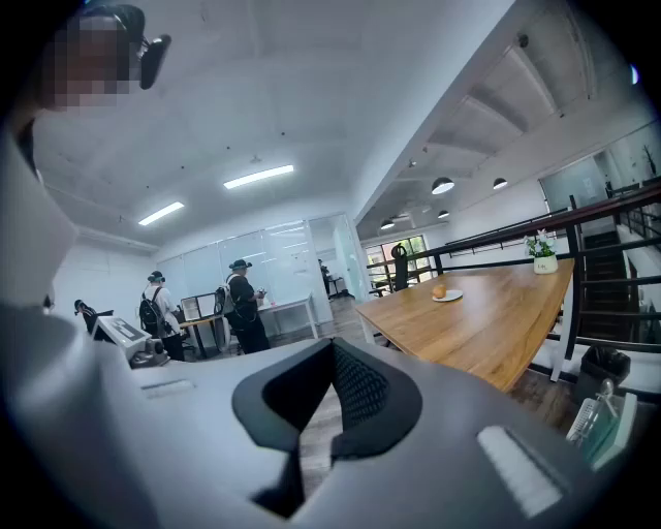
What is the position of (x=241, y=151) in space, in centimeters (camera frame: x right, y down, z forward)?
(-169.8, -205.0, 224.2)

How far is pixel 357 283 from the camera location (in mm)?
3818

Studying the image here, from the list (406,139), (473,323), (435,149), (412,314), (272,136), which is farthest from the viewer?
(435,149)

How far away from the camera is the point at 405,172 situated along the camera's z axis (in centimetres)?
370.8

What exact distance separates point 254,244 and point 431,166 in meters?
5.034

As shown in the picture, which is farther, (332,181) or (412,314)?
(332,181)

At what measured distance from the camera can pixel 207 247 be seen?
301.7 cm

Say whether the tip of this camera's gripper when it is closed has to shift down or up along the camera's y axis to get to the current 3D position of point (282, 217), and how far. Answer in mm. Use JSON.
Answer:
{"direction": "up", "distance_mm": 1057}

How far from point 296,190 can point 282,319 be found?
114.21 inches

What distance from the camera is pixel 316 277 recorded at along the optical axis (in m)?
3.340

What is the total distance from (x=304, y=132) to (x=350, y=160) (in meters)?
1.077

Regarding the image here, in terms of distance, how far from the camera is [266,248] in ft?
10.613

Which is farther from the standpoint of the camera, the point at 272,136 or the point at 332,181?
the point at 332,181

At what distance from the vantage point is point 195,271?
293.3cm

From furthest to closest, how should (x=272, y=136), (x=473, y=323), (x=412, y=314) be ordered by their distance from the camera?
(x=272, y=136), (x=412, y=314), (x=473, y=323)

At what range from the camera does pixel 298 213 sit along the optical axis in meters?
3.308

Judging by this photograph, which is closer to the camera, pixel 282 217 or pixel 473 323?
pixel 473 323

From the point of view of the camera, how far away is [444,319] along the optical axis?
1.597ft

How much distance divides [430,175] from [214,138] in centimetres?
536.2

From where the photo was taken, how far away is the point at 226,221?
308.8 centimetres

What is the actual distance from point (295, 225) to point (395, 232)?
11.094 feet

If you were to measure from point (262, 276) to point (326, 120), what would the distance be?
325.1 cm

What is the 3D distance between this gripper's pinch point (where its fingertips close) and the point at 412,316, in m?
0.650

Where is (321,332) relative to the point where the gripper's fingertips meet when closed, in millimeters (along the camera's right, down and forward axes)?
(-219, 1250, 2674)

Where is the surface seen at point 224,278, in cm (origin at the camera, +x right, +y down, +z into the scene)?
(-241.6, 34.2, 302.7)

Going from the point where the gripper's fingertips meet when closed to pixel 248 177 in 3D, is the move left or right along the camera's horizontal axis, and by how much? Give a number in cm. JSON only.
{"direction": "left", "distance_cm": 131.3}

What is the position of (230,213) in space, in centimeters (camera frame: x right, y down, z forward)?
(-236.0, -114.0, 310.2)
